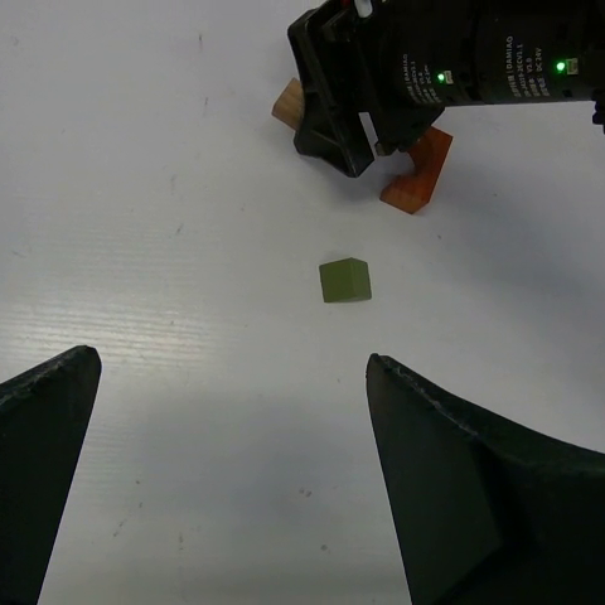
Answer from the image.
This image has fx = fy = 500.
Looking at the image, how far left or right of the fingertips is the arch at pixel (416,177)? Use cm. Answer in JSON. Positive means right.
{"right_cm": 12.9}
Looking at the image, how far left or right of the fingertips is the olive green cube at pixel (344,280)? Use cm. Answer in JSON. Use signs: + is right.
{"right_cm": 7.5}
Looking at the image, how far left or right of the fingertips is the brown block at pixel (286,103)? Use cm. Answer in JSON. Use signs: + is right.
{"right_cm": 3.2}
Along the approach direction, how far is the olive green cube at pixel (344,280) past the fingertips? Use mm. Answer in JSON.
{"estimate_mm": 166}
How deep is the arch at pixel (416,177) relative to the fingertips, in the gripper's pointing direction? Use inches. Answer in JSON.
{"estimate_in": 9.0}
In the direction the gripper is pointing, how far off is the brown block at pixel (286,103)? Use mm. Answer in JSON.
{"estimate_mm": 280}
